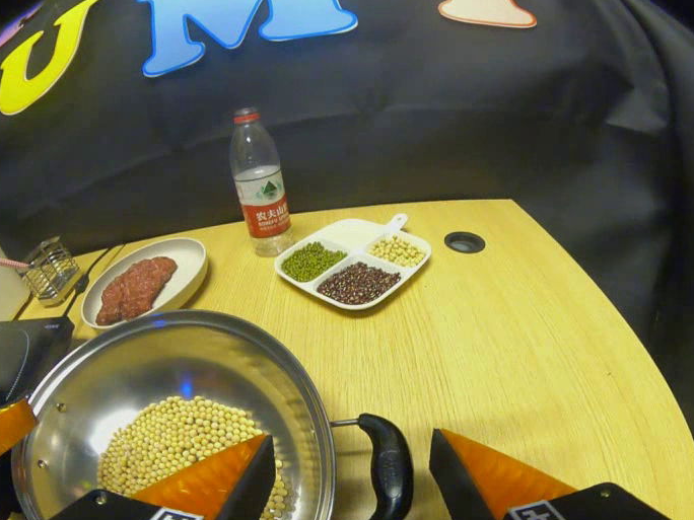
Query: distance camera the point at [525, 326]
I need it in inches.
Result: 10.8
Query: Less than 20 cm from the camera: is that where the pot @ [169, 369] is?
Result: nope
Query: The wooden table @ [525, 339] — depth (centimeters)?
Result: 26.2
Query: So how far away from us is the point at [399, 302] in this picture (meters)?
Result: 0.330
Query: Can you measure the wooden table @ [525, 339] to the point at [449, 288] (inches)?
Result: 4.1
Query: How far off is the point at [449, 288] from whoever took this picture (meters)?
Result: 0.339
